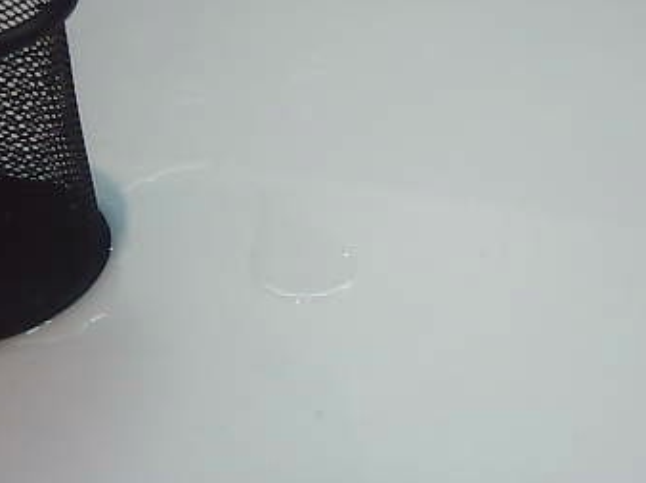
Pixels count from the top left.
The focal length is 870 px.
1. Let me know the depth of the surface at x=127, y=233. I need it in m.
0.316 m.
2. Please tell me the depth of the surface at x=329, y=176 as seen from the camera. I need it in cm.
34.4 cm.
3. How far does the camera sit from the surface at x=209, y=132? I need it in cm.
36.7 cm.
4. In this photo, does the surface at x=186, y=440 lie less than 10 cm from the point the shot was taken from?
No.
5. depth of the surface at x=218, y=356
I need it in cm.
27.3 cm.
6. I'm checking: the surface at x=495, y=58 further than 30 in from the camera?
No.
